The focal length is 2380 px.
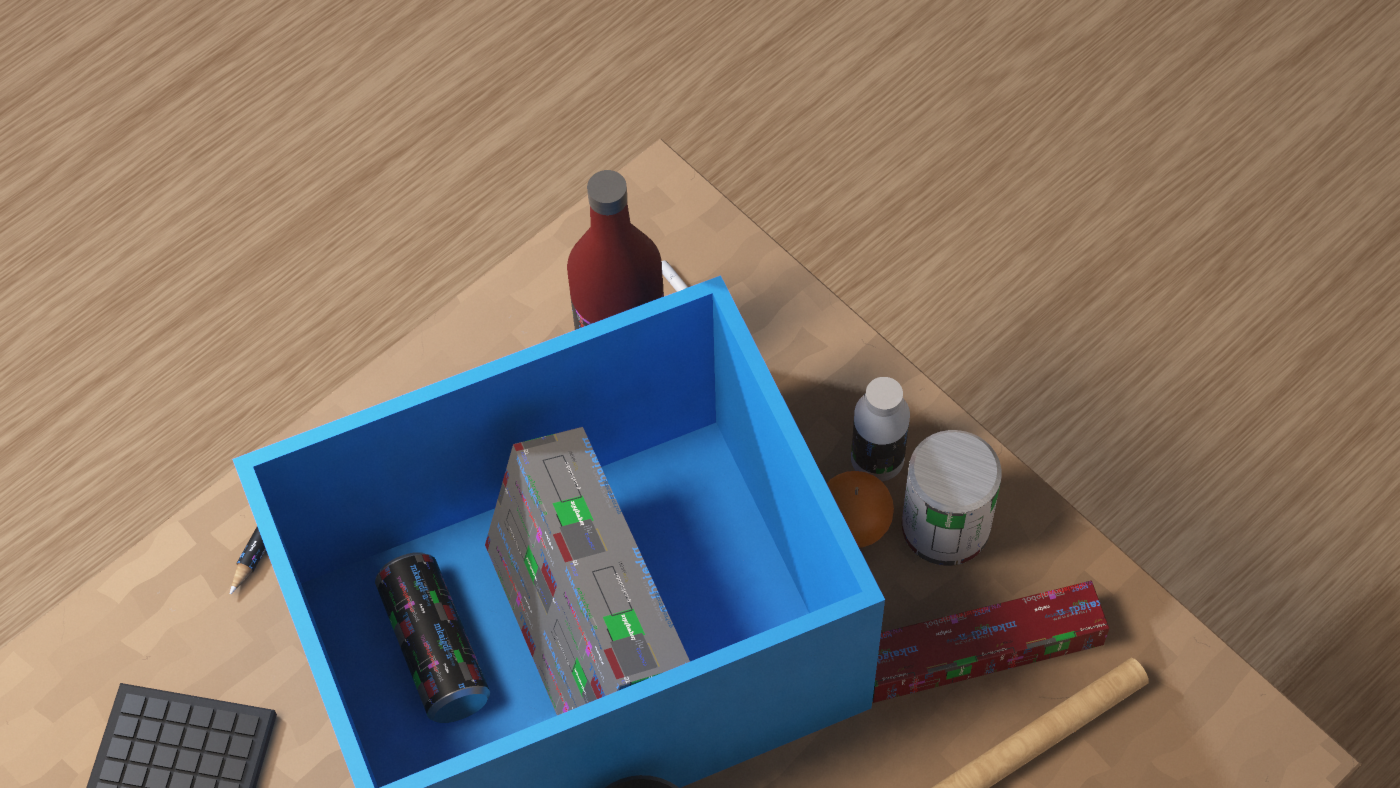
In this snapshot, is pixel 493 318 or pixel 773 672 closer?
pixel 773 672

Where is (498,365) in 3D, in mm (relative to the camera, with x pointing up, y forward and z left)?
(22, 1824, 154)

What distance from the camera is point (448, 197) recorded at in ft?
10.73

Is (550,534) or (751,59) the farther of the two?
(751,59)

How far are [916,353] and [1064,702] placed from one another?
1.28 m

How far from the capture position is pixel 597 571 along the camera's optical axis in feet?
5.91

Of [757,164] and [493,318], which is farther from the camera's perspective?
[757,164]

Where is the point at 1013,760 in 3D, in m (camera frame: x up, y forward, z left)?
(-0.288, 1.872, -0.246)

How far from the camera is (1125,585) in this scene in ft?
6.45

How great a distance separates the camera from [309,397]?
10.252 feet

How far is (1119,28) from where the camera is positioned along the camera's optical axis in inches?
133.23

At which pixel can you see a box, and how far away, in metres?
[576, 574], 1.796 metres

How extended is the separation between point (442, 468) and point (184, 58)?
1.66 metres

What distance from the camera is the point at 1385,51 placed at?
132.15 inches

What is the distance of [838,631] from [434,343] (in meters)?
0.53

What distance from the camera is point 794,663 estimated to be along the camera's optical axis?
1.76 m

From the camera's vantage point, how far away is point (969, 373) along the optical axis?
10.248 feet

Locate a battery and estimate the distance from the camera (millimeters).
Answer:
(672,277), 2103 millimeters

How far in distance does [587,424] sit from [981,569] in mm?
348
